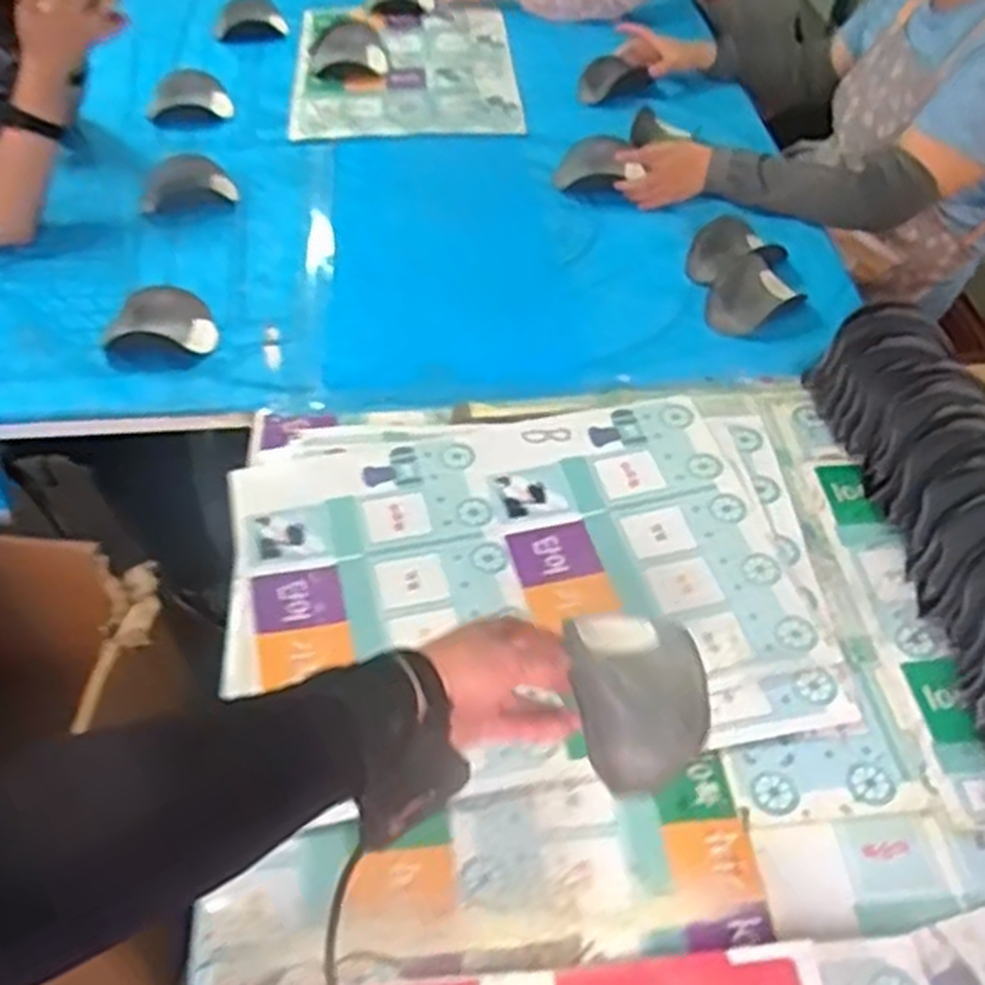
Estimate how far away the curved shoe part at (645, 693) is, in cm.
76.2
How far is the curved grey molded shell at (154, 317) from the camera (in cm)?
125.3
